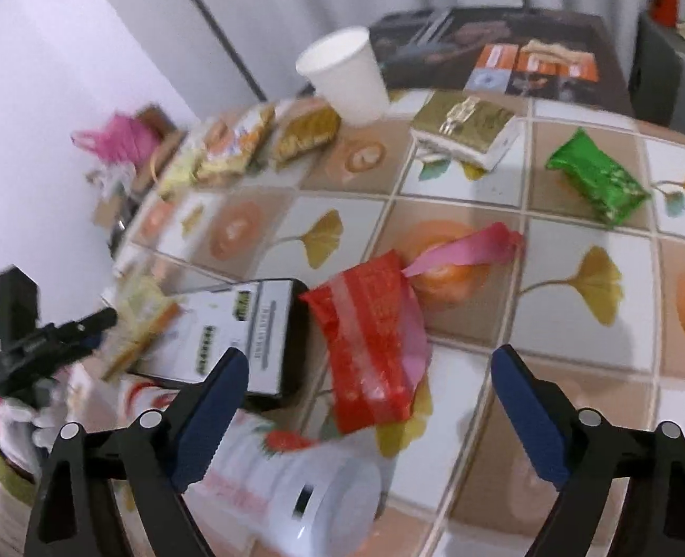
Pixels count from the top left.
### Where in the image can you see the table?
626,246

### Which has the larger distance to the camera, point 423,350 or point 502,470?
Point 423,350 is the more distant one.

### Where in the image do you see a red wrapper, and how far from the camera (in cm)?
371,341, 14.2 centimeters

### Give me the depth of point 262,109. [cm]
Point 262,109 sits about 31.0 centimeters away.

